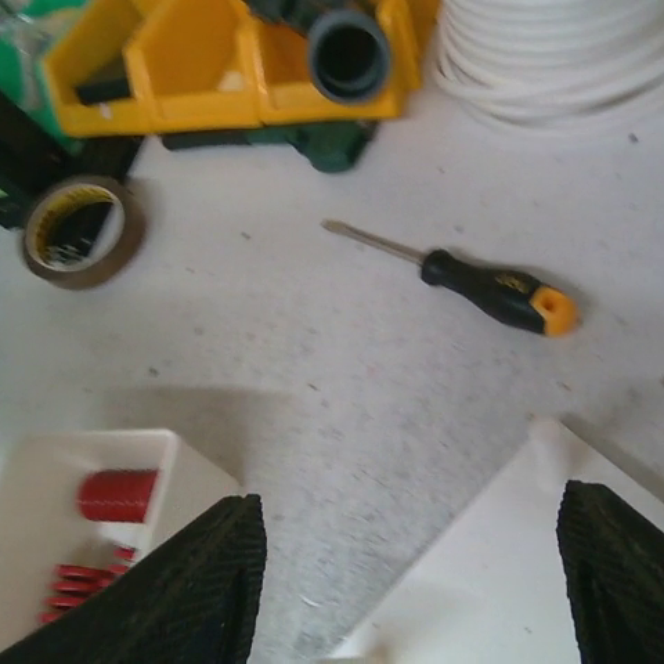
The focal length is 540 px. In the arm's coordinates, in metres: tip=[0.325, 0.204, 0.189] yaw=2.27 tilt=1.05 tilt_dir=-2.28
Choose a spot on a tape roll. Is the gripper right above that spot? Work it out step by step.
Tape roll: pixel (83, 263)
Where the gripper would land: (515, 603)
Gap right in the picture ≈ -0.312 m
Gap up in the picture ≈ 0.247 m
Picture right, in the arm's axes = (cos(yaw), sin(yaw)) = (cos(2.27), sin(2.27)) = (-0.644, 0.765)
Picture up, in the arm's axes = (-sin(yaw), cos(yaw)) = (-0.765, -0.644)
Move = gap right × picture right + gap up × picture up = -0.312 × (-0.644, 0.765) + 0.247 × (-0.765, -0.644) = (0.012, -0.398) m
Goal = tip + move = (0.325, 0.204) + (0.012, -0.398) = (0.337, -0.194) m
Distance to move = √(0.012² + (-0.398)²) = 0.398 m
Lined up (within 0.02 m)? 0.398 ≥ 0.02, so no
